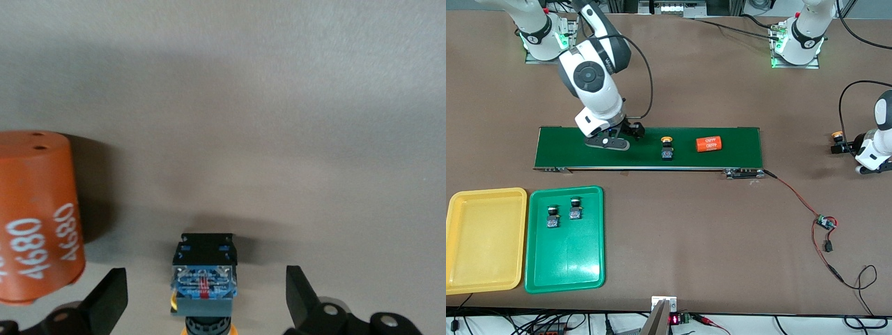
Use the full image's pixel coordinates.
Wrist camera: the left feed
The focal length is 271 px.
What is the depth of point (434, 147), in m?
0.143
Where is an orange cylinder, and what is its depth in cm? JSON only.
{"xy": [35, 223], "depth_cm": 12.6}
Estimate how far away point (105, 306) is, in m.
0.124
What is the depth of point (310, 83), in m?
0.131
